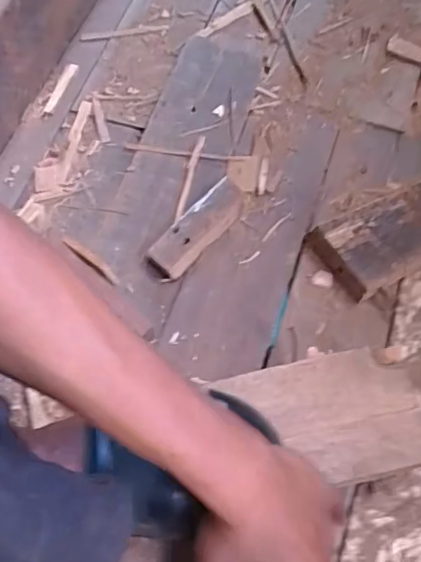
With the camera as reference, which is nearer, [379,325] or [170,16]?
[379,325]

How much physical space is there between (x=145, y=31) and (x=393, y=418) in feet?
1.849

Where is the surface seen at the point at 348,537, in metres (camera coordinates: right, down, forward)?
(0.118, 0.221, 0.479)

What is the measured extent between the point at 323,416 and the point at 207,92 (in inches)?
16.25

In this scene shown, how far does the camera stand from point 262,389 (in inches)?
18.86

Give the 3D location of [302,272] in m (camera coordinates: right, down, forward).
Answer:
(0.093, -0.007, 0.597)

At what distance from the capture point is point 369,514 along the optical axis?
48.8 cm

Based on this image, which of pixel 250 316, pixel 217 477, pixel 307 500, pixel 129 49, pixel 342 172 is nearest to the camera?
pixel 217 477

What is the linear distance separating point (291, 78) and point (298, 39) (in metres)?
0.064

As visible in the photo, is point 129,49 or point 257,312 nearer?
point 257,312

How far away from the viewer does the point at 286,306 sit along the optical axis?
0.578 meters

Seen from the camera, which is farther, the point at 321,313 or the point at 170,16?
the point at 170,16

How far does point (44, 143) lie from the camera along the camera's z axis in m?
0.667

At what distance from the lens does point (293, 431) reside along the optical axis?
46.7 centimetres

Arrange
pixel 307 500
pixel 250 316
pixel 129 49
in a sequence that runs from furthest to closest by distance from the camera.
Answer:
1. pixel 129 49
2. pixel 250 316
3. pixel 307 500

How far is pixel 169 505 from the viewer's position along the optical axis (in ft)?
1.229

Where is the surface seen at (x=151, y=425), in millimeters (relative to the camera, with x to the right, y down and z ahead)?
(-32, 79, 298)

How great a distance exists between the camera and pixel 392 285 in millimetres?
578

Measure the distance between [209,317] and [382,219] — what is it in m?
0.200

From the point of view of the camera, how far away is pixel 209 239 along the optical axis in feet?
1.939

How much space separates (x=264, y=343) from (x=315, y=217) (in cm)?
15.8

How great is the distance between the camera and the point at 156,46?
28.84 inches

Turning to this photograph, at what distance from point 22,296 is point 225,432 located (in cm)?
13.9
